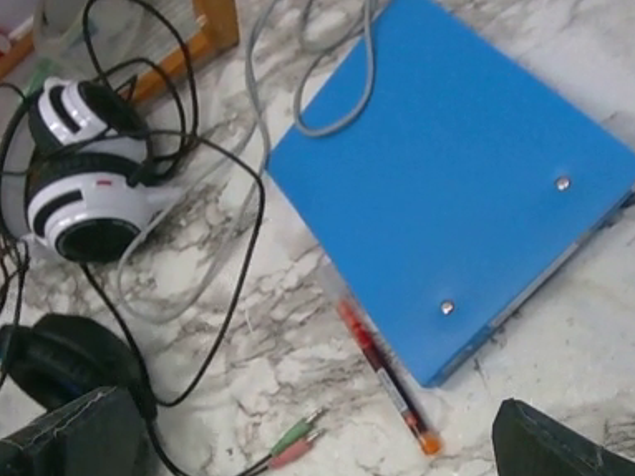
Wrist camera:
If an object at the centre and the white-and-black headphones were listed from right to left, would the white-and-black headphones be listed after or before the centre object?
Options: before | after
after
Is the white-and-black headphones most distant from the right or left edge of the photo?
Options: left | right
right
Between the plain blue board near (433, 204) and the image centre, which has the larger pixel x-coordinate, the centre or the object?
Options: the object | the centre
the object
